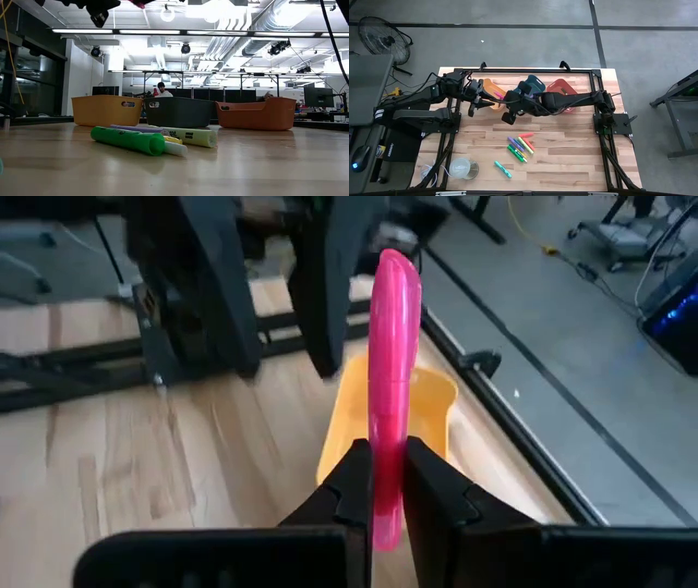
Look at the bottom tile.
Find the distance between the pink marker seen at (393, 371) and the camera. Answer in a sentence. I'd estimate 0.099 m.
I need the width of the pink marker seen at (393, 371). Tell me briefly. About 0.012 m across.
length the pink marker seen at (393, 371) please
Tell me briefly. 0.087 m, roughly.
